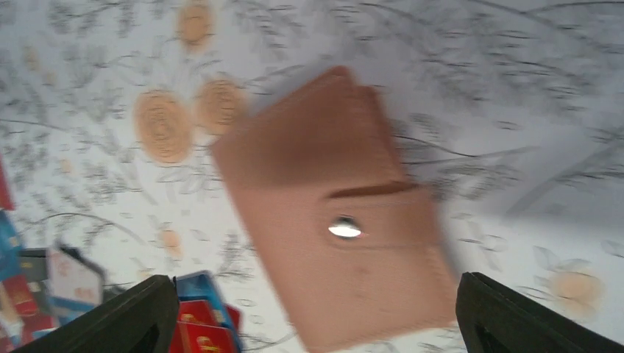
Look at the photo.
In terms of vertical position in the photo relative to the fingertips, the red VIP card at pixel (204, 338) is further down.
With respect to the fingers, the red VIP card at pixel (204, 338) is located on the left.
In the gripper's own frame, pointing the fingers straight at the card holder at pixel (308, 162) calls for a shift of 5 mm to the left and 23 mm up.
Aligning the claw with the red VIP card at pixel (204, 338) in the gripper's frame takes 70 mm to the left and 99 mm down.
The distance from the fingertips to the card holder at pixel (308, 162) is 53 mm.
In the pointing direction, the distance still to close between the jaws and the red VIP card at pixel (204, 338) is 58 mm.
